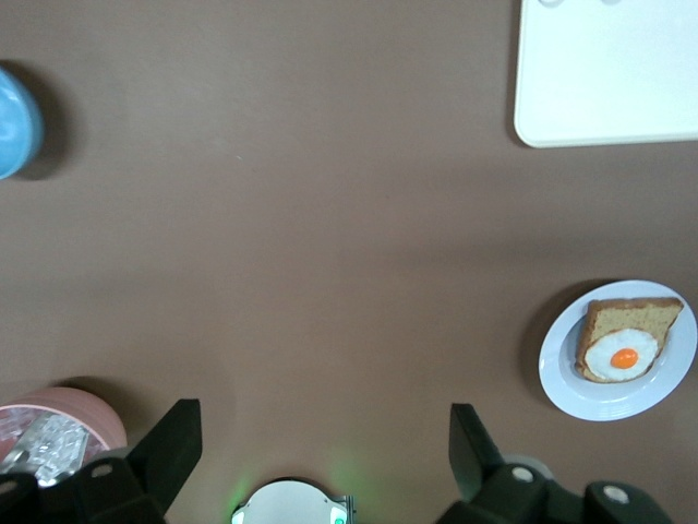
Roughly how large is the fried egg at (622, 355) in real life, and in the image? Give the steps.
True size: about 9.6 cm
Edge pixels: (587, 366), (658, 345)
Apparent size = sqrt((658 - 587)^2 + (366 - 345)^2) = 74 px
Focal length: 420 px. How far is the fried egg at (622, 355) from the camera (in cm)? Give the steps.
Depth = focal length * true size / apparent size = 420 * 9.6 / 74 = 54.5 cm
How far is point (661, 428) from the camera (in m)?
0.661
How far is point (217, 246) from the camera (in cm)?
55.5
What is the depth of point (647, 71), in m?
0.499
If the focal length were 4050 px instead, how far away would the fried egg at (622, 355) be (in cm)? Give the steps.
Depth = focal length * true size / apparent size = 4050 * 9.6 / 74 = 525.4 cm
